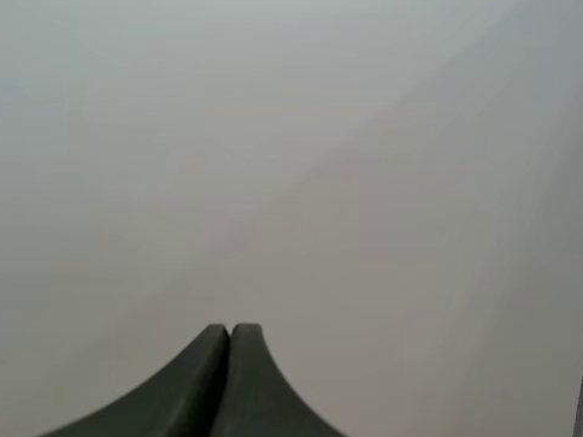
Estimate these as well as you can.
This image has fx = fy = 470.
As seen in the photo, which lies farther from the camera: point (334,403) or point (242,55)? point (334,403)
Please compute the straight-line distance between point (334,403) and point (77,122). Answer in m. 0.338
How far off is point (192,65) from whoever took this picture? Answer in m. 0.353
Report the depth value at point (241,257). Answer in m. 0.395
what depth is point (77,122) at
Answer in m. 0.347
i need the depth for point (171,175)
Answer in m. 0.369
what is distance of point (412,119) to the camera
Answer in m. 0.393
